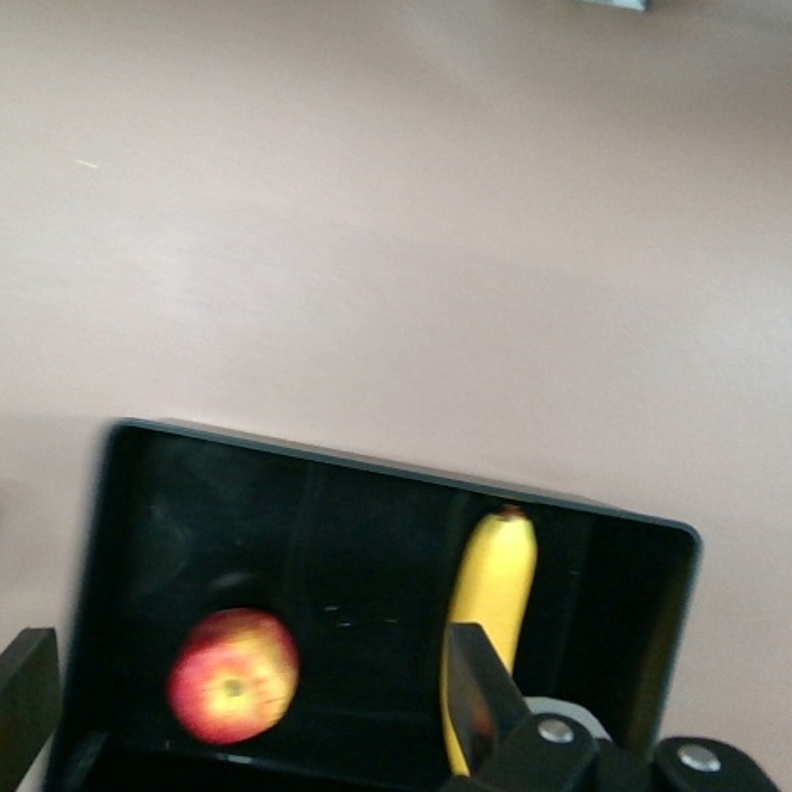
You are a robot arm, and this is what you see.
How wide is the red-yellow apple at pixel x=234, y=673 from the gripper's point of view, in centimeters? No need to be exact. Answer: 7 centimeters
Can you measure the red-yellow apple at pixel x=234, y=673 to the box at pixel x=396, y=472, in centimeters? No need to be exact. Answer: 15 centimeters
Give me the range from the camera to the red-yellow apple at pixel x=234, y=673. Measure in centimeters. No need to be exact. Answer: 37 centimeters
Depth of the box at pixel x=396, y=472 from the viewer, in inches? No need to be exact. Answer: 15 inches
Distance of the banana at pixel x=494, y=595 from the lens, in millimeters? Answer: 396 millimeters
